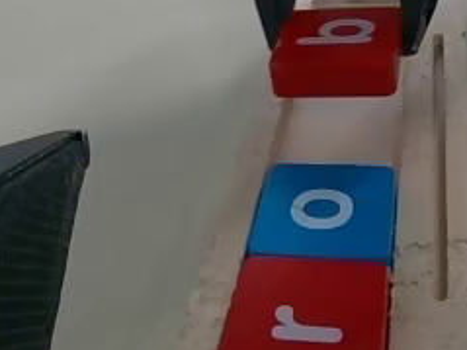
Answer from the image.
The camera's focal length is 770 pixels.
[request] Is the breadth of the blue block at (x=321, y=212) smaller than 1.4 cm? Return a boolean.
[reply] false
